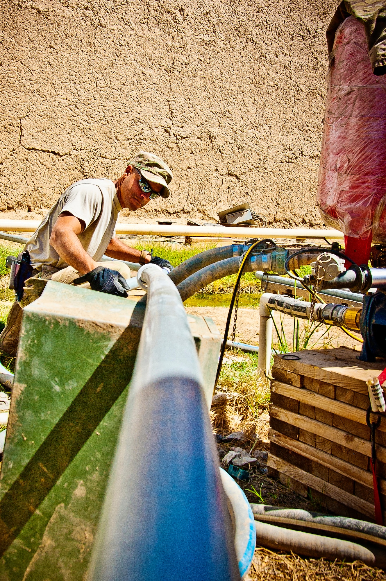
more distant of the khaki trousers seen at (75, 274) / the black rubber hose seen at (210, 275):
The khaki trousers.
